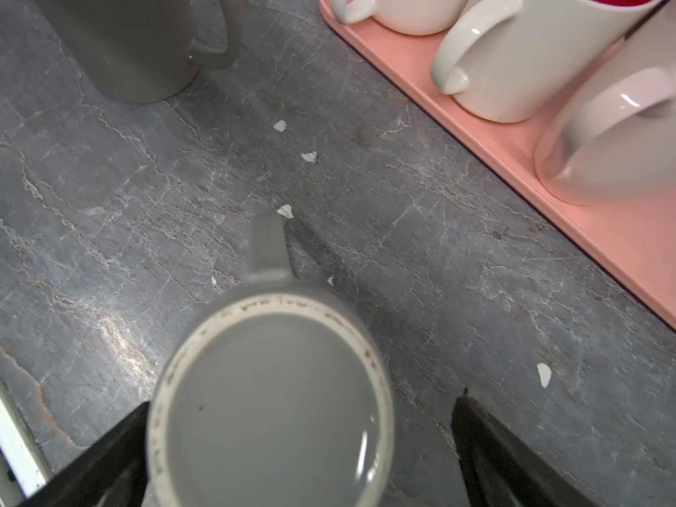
If motion from the white mug at column 516, row 48's position to the grey mug at column 140, row 53's position continued one more equal step, would it end up to the left or right of the grey mug at column 140, row 53? Return JSON.
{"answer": "left"}

Which side edge of the image, right or left, would the white mug at column 516, row 48 reach if pushed sideways along the longest route out? Return JSON.
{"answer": "left"}

